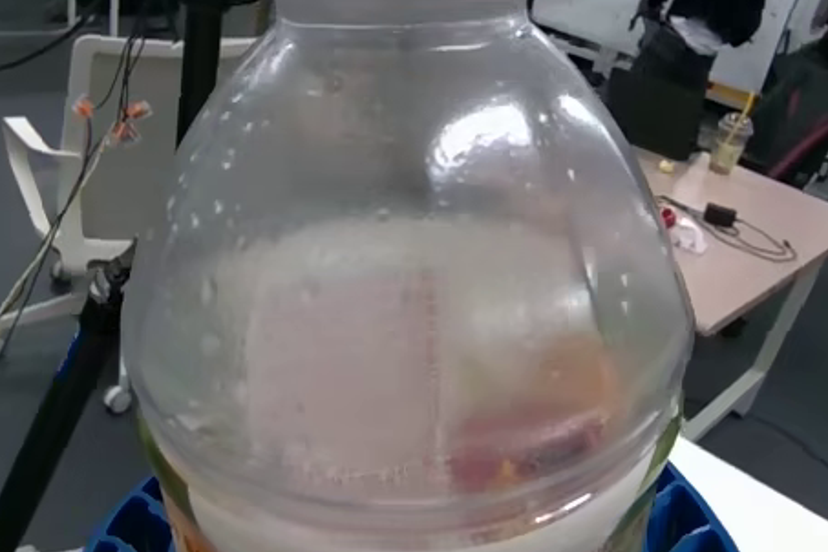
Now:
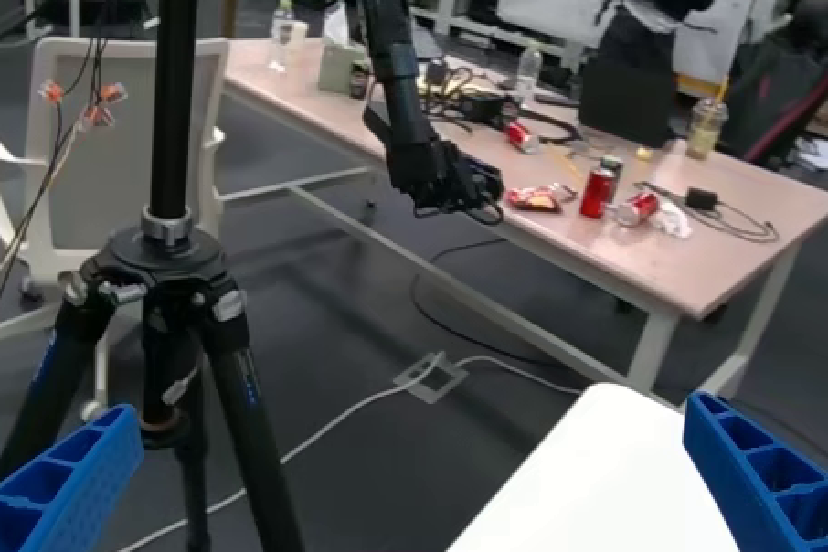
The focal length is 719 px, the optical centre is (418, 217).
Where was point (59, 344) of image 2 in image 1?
[82, 337]
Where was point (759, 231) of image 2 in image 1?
[776, 249]
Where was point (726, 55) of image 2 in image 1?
[761, 65]
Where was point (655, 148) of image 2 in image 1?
[678, 162]
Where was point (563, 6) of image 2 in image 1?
[598, 10]
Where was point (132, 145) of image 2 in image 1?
[162, 140]
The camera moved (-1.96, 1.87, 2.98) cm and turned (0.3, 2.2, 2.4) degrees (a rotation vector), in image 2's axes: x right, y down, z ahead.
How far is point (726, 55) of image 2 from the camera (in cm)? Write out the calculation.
Same point in image 1: (761, 65)
Lens distortion: small
With the camera's turn undone = (761, 65) rotated by (-0.3, -2.2, -2.4) degrees = (721, 58)
Disparity in x = 721 - 726 = -5 px, too small to triangulate
Depth by eye ~ 559.5 cm
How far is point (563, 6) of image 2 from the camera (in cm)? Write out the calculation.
Same point in image 1: (598, 10)
Lens distortion: small
With the camera's turn undone = (598, 10) rotated by (-0.3, -2.2, -2.4) degrees = (560, 9)
Disparity in x = 560 - 563 = -3 px, too small to triangulate
Depth by eye ~ 633.9 cm
